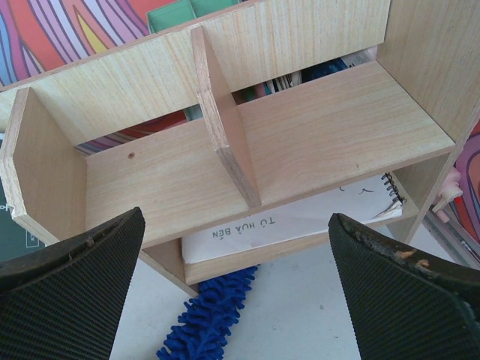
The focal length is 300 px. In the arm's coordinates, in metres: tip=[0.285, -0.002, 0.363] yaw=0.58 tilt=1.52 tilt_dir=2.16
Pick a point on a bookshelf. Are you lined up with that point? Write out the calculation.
Bookshelf: pixel (399, 112)
Where the gripper would land if lowered straight down: (296, 339)
Error right in the image ≈ 0.143 m
Error up in the image ≈ 0.162 m
Image right, in the arm's axes = (cos(yaw), sin(yaw)) = (cos(0.58), sin(0.58)) = (0.836, 0.548)
Image up, in the arm's axes = (-sin(yaw), cos(yaw)) = (-0.548, 0.836)
Move = error right × image right + error up × image up = 0.143 × (0.836, 0.548) + 0.162 × (-0.548, 0.836) = (0.031, 0.214) m
New position = tip + move = (0.285, -0.002) + (0.031, 0.214) = (0.316, 0.212) m
Length of the move = √(0.031² + 0.214²) = 0.216 m
Lined up (within 0.02 m)? 0.216 ≥ 0.02, so no
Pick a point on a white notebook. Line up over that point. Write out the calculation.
White notebook: pixel (365, 200)
Where the gripper would land if lowered straight down: (296, 339)
Error right in the image ≈ 0.112 m
Error up in the image ≈ 0.130 m
Image right, in the arm's axes = (cos(yaw), sin(yaw)) = (cos(0.58), sin(0.58)) = (0.836, 0.548)
Image up, in the arm's axes = (-sin(yaw), cos(yaw)) = (-0.548, 0.836)
Move = error right × image right + error up × image up = 0.112 × (0.836, 0.548) + 0.130 × (-0.548, 0.836) = (0.022, 0.170) m
New position = tip + move = (0.285, -0.002) + (0.022, 0.170) = (0.307, 0.168) m
Length of the move = √(0.022² + 0.170²) = 0.171 m
Lined up before moving (within 0.02 m)? 0.171 ≥ 0.02, so no
